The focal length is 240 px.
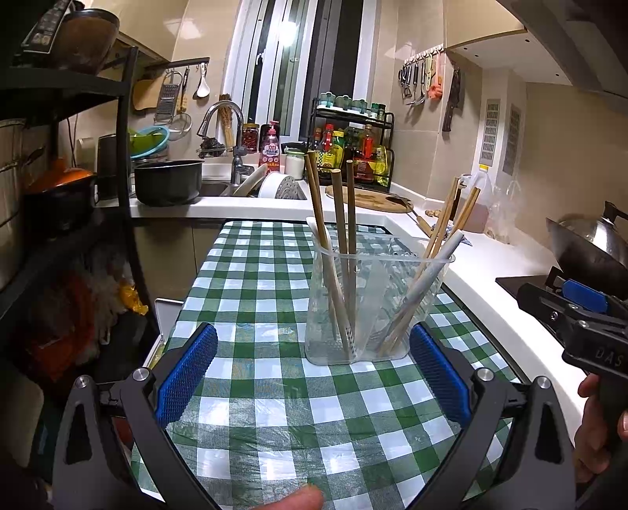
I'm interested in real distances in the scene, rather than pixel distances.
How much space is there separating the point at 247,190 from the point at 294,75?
2.511ft

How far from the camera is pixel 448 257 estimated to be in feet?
0.738

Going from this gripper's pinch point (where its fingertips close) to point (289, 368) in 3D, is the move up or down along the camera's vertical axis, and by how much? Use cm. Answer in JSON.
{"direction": "down", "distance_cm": 9.8}

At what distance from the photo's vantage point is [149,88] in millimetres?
798

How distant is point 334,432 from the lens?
0.191 metres

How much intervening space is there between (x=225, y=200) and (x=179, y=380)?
0.699 metres

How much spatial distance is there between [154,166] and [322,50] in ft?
3.517

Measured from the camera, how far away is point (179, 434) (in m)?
0.156

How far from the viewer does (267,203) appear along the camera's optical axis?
69.8 cm

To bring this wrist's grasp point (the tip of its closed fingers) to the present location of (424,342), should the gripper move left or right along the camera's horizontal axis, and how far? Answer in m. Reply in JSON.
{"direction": "right", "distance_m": 0.050}

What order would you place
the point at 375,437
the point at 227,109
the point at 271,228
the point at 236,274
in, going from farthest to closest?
the point at 227,109
the point at 271,228
the point at 236,274
the point at 375,437

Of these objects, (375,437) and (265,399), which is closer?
(375,437)

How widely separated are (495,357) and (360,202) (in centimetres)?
61.8

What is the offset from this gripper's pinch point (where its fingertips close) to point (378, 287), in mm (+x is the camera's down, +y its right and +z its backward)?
(-2, 63, -103)

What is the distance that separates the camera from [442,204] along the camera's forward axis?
2.804 feet

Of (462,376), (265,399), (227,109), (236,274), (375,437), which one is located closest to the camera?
(462,376)

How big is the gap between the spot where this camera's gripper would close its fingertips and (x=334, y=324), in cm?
13.0

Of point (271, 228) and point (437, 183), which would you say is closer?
point (271, 228)

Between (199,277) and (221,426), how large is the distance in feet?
0.930

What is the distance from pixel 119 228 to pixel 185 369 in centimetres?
74.4

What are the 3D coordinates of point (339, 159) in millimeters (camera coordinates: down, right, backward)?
(-449, 116, -1070)

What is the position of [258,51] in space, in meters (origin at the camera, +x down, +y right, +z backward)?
(-1.117, -0.309, -0.951)

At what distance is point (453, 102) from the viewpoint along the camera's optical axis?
2.196ft

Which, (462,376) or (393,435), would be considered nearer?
(462,376)

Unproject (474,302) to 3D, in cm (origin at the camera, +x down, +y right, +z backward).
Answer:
(8.5, 28.7, -36.2)

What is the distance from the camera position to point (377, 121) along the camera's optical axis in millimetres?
1022

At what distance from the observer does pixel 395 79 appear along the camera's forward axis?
0.969m
